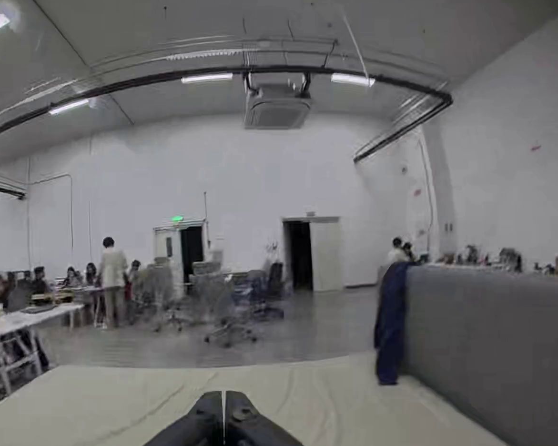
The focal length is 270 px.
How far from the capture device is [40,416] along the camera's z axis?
575 millimetres

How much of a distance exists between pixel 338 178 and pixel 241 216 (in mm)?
3093

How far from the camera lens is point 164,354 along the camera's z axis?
273.4cm

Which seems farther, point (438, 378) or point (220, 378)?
point (220, 378)

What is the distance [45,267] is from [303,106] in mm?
8372

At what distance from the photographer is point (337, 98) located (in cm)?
734.7

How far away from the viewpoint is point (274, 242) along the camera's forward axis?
7.478 metres

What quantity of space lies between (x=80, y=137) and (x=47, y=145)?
1.295 metres

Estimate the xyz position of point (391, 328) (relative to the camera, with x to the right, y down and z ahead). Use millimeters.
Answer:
(554, 468, 1165)

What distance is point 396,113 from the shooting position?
26.135 feet

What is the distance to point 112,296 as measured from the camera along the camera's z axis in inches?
162.76

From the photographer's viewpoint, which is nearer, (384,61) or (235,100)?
(384,61)

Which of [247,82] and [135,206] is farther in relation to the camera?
[135,206]

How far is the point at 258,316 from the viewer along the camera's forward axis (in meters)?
4.622

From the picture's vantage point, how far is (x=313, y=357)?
262.7 cm

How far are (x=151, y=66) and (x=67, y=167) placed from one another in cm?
460.8

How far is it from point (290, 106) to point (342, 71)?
1.006m

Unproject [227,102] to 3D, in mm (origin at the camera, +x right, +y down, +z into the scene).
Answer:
(-1300, -3427, 7103)

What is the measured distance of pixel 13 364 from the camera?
0.953 m

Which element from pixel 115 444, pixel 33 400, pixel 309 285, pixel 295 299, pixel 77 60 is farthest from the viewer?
pixel 309 285

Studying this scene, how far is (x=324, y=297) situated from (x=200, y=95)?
19.946ft

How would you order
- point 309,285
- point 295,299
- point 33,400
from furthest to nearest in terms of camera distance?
point 309,285
point 295,299
point 33,400

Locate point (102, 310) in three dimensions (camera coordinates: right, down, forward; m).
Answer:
(-3.384, 1.601, 4.240)
